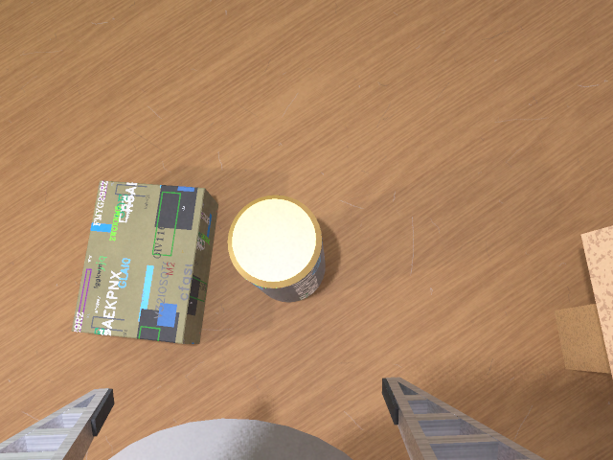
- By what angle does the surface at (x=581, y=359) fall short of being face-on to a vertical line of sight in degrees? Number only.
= 90
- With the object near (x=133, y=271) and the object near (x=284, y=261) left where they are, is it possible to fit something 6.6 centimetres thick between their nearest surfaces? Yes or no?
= No.
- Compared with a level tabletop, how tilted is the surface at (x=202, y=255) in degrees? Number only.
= 90
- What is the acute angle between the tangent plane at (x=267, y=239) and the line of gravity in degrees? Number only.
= 90
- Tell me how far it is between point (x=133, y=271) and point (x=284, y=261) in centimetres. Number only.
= 15.0
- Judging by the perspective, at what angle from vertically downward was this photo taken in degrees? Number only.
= 13
